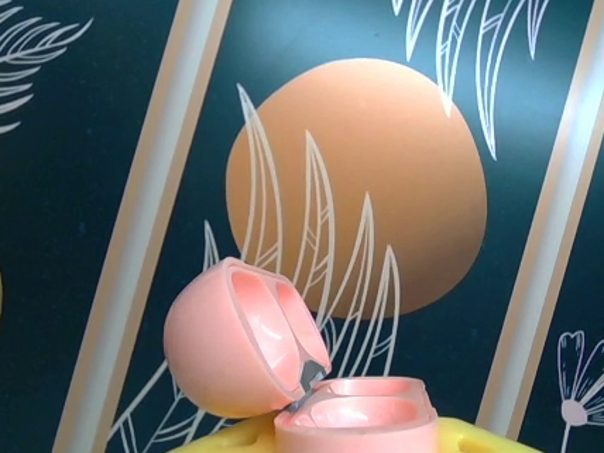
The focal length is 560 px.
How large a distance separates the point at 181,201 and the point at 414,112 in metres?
0.21

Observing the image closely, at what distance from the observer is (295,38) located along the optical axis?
1.590ft

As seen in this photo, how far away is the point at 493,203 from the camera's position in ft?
1.60

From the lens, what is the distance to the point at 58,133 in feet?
1.58

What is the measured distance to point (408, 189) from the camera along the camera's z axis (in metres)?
0.49

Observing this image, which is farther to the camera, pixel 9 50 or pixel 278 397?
pixel 9 50

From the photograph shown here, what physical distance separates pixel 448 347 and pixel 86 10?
1.382 feet

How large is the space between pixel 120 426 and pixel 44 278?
0.14 meters

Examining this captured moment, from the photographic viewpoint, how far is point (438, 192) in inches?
19.19

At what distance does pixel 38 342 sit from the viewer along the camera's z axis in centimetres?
48.3

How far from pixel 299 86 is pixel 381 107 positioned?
73 mm

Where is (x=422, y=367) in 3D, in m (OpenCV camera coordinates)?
(0.108, 0.126, 0.488)

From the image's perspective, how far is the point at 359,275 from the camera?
1.596ft

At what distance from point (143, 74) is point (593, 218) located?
1.368 feet

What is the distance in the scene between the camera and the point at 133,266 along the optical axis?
0.48 metres

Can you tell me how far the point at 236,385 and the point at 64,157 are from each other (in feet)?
1.48

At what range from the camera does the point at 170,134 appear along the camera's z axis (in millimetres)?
483

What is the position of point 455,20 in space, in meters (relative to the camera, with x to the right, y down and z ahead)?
(0.136, -0.182, 0.487)

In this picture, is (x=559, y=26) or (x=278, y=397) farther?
(x=559, y=26)

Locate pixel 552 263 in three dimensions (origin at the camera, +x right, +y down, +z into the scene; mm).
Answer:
(229, 33, 490)

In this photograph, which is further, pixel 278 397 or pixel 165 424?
pixel 165 424
